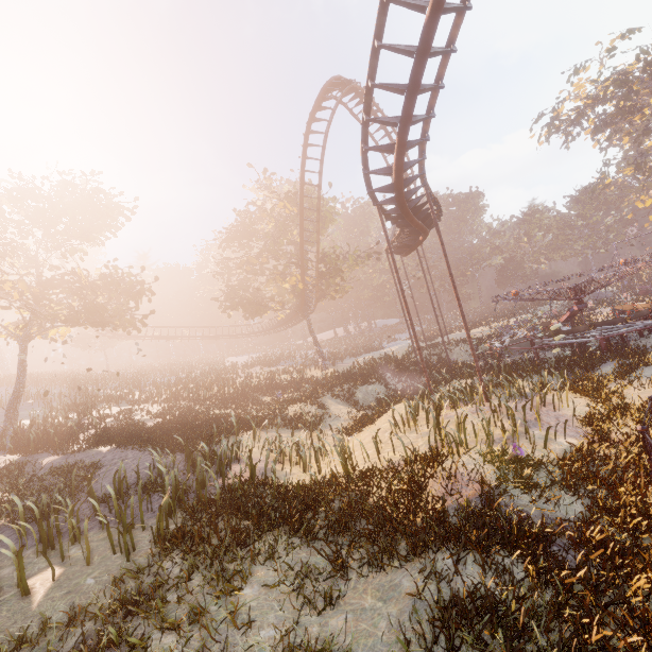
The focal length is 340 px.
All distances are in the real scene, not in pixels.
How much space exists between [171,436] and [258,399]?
31.3ft

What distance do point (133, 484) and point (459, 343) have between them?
1056 inches

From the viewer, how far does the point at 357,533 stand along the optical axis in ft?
23.8

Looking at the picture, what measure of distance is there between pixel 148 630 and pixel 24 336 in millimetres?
21773

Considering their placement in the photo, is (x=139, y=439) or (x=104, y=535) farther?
(x=139, y=439)

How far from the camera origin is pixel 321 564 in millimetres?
6516

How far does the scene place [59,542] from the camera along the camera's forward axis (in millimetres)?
7058

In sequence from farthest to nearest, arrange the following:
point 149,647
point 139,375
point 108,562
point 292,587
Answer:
point 139,375, point 108,562, point 292,587, point 149,647

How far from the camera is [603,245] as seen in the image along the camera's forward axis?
64.7m

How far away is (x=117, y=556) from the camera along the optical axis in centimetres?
692

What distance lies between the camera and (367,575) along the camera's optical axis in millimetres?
5838

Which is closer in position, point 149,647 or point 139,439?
point 149,647

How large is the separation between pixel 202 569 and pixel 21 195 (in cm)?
2139

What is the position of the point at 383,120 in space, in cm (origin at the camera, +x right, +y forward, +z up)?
(181, 1063, 639)

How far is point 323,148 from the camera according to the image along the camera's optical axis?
2490 centimetres

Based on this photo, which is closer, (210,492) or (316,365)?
(210,492)

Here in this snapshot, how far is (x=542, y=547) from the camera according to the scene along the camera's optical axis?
18.5ft

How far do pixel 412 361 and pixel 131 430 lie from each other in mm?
19589

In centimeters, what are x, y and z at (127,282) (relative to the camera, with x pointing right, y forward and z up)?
(-1306, 2271, 282)

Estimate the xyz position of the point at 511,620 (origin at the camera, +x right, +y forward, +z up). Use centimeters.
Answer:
(248, 444, -393)

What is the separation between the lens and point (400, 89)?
9806 millimetres

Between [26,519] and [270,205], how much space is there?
33130 millimetres

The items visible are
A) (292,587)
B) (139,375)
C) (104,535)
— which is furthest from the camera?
(139,375)
